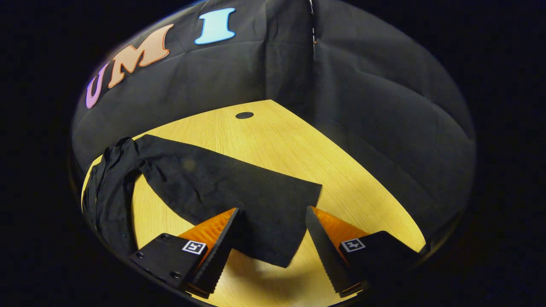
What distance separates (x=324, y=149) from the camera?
0.818ft

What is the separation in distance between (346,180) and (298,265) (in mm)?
152

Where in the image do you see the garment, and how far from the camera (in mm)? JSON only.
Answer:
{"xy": [222, 187], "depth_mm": 189}

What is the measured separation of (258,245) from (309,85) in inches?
30.99

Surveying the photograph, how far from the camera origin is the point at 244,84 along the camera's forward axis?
484 mm

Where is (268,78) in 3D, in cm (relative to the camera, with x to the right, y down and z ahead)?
(-0.5, -43.8, 49.9)

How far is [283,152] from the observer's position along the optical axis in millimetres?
246

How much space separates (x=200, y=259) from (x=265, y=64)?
67.7 centimetres

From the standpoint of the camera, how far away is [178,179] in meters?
0.20

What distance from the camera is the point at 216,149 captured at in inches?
10.22

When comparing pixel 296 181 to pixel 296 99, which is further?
pixel 296 99

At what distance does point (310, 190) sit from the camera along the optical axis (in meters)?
0.18

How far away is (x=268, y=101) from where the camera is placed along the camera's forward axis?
0.51 meters

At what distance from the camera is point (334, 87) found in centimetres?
53.9

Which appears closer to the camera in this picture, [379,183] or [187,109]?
[379,183]

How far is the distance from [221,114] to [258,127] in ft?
0.64

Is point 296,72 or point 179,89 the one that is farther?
point 296,72

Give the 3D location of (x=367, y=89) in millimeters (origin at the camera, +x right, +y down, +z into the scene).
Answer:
(420, -375, 403)
